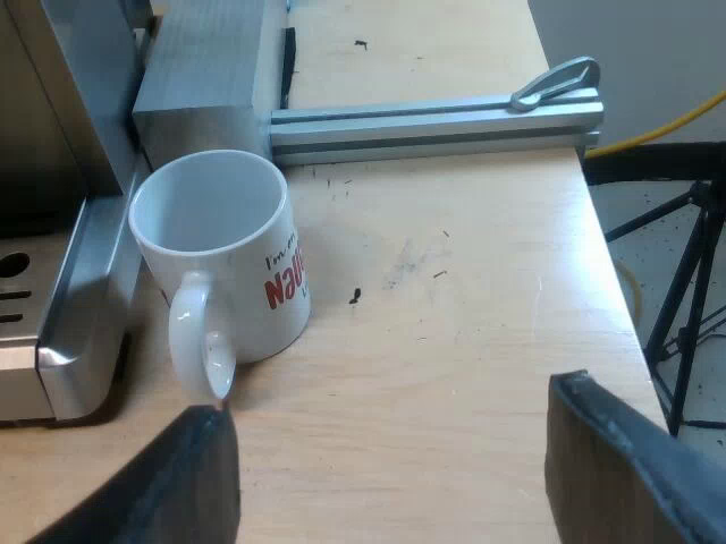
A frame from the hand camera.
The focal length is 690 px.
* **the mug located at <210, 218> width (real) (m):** 0.074
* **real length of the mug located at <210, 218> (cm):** 12.2
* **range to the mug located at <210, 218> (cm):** 41.2
